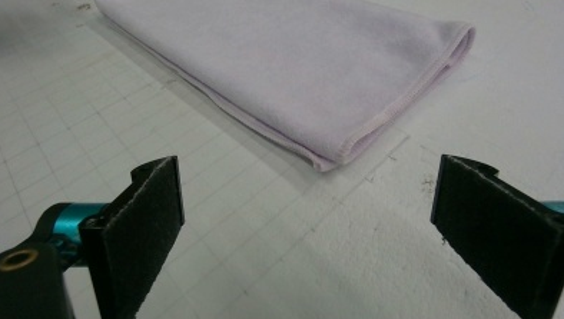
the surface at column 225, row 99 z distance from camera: 242 mm
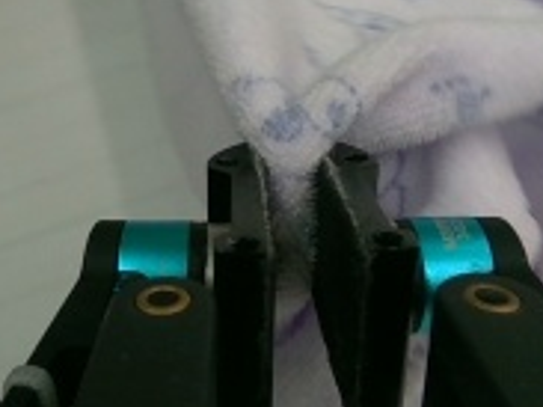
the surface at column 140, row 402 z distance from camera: 53 mm
